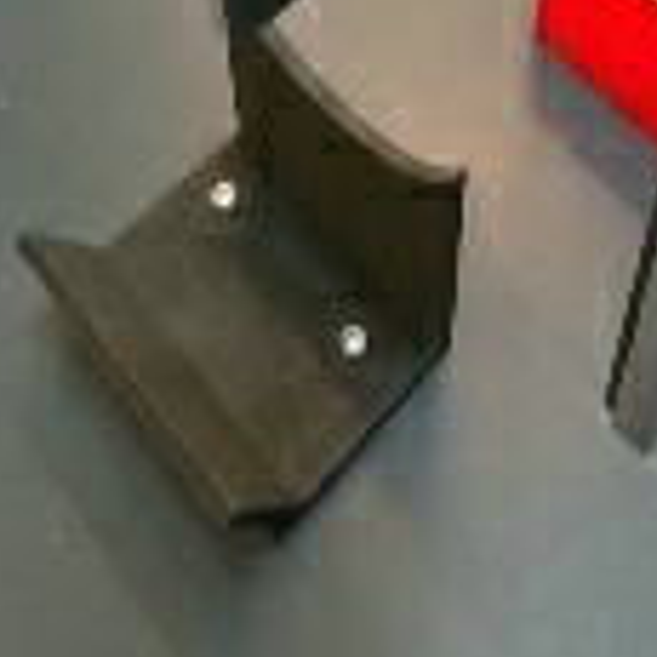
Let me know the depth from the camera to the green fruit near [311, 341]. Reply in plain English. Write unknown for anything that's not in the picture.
unknown
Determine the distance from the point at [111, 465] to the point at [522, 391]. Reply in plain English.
The distance of the point at [111, 465] from the point at [522, 391] is about 15.3 cm.
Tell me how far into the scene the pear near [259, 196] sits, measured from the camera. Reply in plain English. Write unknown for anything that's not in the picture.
unknown
